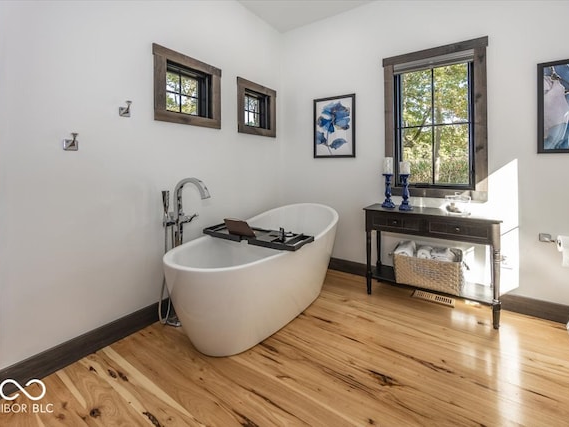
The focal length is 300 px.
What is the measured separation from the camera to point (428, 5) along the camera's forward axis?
259cm

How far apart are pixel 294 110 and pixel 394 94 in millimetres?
1151

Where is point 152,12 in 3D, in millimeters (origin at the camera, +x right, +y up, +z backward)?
(-947, 1449, -2183)

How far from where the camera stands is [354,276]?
10.4 feet

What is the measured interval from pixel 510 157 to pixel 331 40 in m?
2.10

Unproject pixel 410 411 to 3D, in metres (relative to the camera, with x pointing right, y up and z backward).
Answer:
(0.61, -0.95, -1.40)

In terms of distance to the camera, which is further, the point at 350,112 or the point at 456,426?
the point at 350,112

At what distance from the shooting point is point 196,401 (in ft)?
4.94

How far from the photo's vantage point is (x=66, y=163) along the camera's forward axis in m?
1.78

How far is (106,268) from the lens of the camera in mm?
2010

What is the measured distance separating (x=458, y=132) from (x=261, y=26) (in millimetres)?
2321

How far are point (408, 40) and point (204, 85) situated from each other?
1913 mm

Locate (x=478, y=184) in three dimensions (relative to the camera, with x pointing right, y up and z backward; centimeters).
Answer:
(162, 24, -242)

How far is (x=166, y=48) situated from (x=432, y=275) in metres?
2.67

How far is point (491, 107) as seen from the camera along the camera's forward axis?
7.67 feet

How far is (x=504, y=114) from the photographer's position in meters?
2.29

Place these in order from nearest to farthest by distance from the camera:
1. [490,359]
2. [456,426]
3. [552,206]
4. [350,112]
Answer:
1. [456,426]
2. [490,359]
3. [552,206]
4. [350,112]

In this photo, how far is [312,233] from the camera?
3.07 metres

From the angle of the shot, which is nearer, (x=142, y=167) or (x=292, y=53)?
(x=142, y=167)

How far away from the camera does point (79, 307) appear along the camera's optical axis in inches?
74.1

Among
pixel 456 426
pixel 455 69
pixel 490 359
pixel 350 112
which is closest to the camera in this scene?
pixel 456 426

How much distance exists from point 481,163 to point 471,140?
0.76 ft
